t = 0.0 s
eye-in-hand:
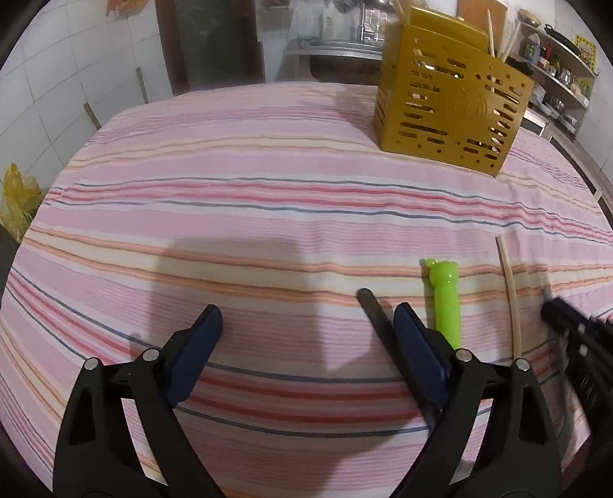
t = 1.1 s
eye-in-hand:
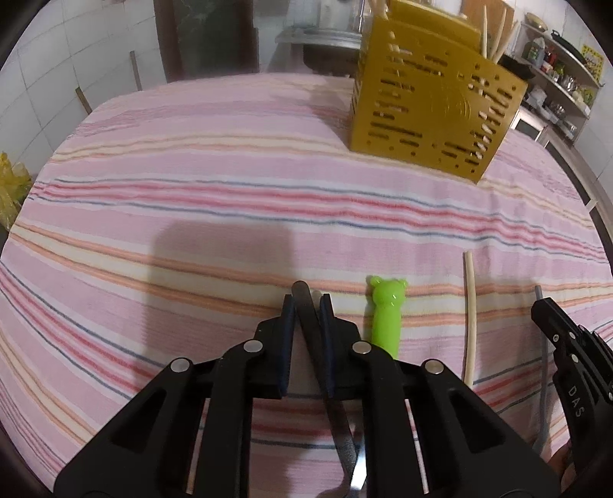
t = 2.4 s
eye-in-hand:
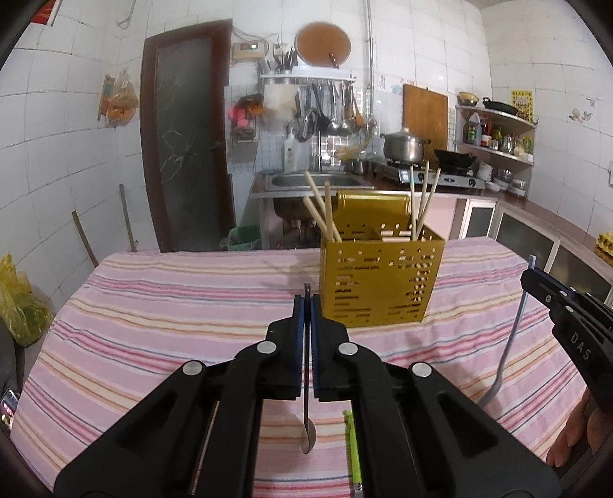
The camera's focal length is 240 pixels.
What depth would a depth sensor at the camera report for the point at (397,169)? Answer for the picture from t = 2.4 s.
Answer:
About 111.3 centimetres.
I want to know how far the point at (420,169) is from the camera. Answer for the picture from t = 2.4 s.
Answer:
That's 115.6 centimetres.
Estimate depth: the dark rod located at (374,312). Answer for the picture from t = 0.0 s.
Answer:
It's roughly 11.9 centimetres from the lens.
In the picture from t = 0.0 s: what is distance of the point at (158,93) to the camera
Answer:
About 116.5 centimetres.
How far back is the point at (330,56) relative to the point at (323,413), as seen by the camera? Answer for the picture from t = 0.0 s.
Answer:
It's 63.9 centimetres farther away.
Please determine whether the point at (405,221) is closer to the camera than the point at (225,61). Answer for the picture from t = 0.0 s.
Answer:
Yes.
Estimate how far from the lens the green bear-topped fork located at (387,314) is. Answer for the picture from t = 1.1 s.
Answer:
Roughly 11.7 centimetres.
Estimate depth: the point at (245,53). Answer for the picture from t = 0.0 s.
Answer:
Approximately 104.8 centimetres.
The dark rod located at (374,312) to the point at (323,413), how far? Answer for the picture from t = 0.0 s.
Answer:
Estimated: 5.8 centimetres.
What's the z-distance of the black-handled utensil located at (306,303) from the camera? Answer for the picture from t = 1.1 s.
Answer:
The depth is 12.5 centimetres.
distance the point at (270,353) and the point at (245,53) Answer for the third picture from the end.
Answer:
The distance is about 157.3 centimetres.
